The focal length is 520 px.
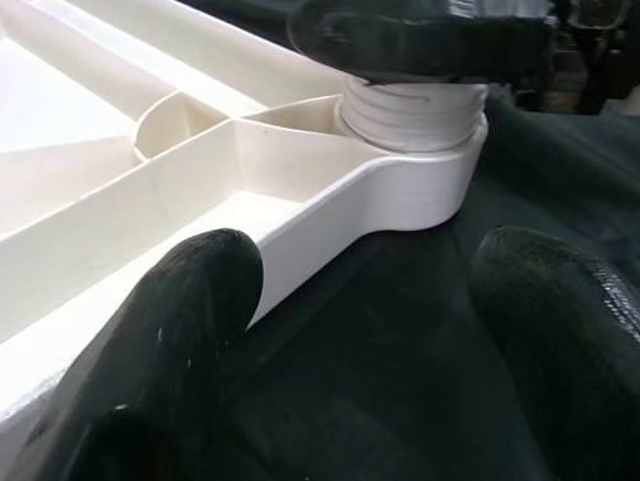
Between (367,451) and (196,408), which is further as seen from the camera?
(367,451)

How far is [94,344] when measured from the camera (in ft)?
0.214

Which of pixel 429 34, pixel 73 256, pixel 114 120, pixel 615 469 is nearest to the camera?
pixel 615 469

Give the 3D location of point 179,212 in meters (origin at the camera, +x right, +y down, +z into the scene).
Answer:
(-0.042, -0.008, 0.154)

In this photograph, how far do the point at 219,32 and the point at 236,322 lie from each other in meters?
0.162

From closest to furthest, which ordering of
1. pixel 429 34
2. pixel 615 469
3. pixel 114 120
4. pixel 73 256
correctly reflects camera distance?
1. pixel 615 469
2. pixel 429 34
3. pixel 73 256
4. pixel 114 120

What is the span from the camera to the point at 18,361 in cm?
12.6

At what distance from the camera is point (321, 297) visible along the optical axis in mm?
152

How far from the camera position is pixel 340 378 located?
5.20 inches

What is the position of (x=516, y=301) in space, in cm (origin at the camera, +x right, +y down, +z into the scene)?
(3.1, 1.0, 8.2)

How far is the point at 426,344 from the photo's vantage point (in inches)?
5.50

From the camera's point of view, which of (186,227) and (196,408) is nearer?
(196,408)

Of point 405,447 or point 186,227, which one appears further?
point 186,227

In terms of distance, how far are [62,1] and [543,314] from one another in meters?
0.311

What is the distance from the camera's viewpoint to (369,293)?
15.3cm

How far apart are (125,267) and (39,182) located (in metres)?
0.041

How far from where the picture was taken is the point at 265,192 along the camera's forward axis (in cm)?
17.0

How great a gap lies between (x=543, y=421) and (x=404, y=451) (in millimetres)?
52

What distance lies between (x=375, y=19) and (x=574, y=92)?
5.5 cm

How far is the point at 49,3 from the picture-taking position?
0.286 meters

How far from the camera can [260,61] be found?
0.650ft

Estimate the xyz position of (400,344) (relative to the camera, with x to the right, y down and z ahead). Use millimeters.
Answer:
(22, 28, 140)
